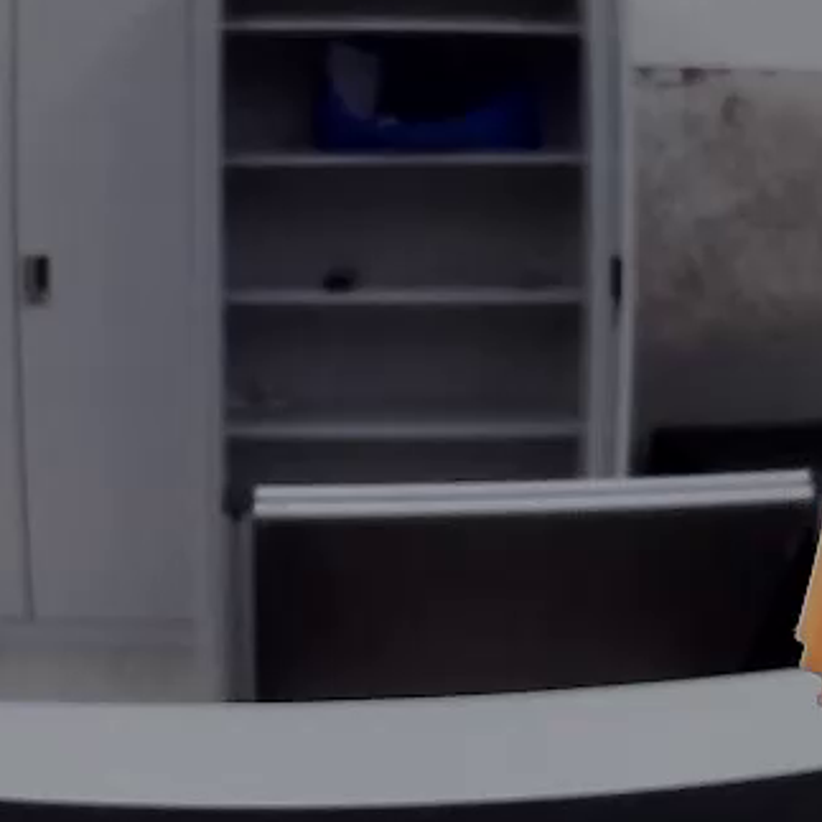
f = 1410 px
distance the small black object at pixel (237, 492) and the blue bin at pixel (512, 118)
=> Around 81.0in.
